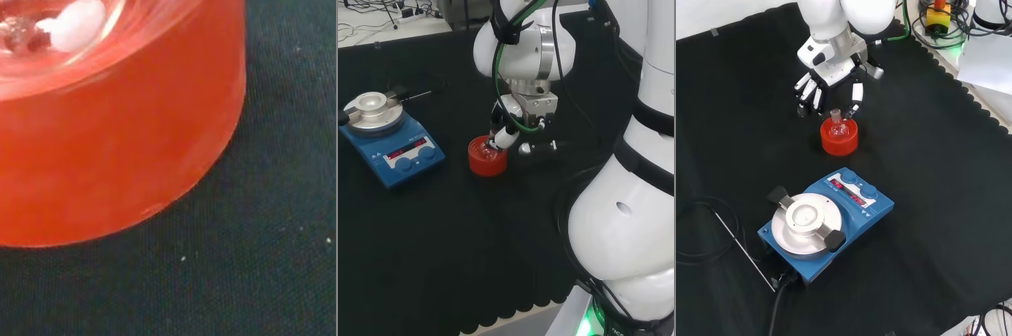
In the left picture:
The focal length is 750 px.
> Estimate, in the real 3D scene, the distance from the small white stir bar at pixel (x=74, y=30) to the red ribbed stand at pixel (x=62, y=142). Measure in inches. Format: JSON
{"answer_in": 1.1}
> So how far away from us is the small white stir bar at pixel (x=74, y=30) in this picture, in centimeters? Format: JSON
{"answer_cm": 15.0}
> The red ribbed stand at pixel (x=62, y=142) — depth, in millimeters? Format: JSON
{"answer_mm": 135}
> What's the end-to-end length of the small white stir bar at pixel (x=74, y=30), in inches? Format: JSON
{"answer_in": 0.5}
